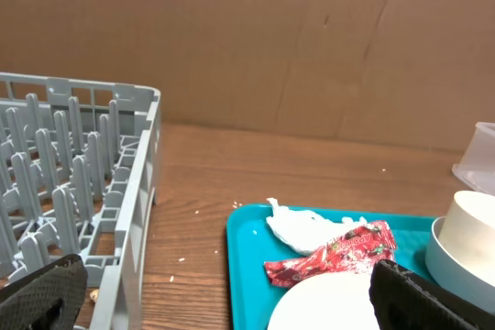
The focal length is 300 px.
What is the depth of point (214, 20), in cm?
51.9
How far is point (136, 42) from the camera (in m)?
0.530
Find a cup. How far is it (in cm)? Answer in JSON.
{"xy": [480, 235], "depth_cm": 28.6}
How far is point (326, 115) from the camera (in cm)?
63.2
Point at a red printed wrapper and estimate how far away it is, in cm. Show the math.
Location: (358, 248)
Edges: (272, 284), (393, 238)
Span in the image = sqrt((393 - 272)^2 + (284 - 238)^2) = 129 px
True span: about 13.4 cm
Depth = focal length * true span / span in the image = 300 * 13.4 / 129 = 31.2 cm
